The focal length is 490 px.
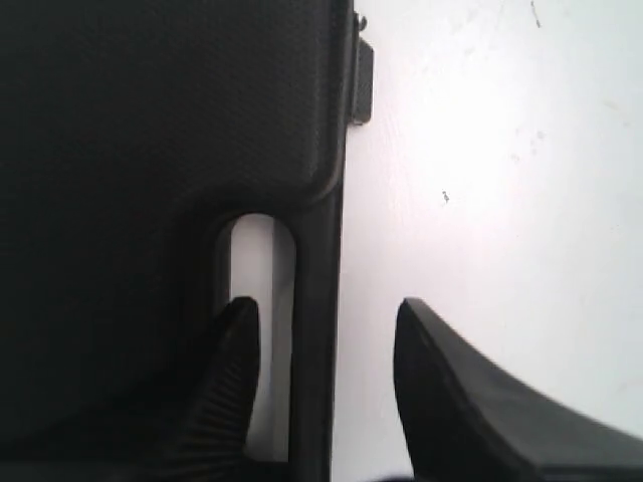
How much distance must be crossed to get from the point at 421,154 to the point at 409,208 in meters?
0.021

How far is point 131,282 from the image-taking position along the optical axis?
137 mm

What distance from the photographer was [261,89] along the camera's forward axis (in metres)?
0.131

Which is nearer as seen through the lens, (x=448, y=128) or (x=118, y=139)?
(x=118, y=139)

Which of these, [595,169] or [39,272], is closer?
[39,272]

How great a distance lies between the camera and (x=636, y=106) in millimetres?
183

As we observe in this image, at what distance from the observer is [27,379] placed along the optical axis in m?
0.140

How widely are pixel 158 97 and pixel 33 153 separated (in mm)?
37

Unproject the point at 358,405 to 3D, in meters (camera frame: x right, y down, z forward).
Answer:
(0.015, 0.073, 0.198)

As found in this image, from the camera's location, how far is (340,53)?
0.134m

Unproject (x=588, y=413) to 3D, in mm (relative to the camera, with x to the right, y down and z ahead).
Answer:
(105, 76, 197)

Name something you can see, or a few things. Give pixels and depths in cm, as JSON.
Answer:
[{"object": "handle bar", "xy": [317, 251], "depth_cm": 15.1}, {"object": "case", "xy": [151, 121], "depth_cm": 13.2}]

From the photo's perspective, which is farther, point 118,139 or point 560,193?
point 560,193

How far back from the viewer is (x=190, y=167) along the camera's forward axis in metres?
0.134

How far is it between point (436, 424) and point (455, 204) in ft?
0.379

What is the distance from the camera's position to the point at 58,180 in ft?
0.440

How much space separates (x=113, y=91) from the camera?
0.432 ft
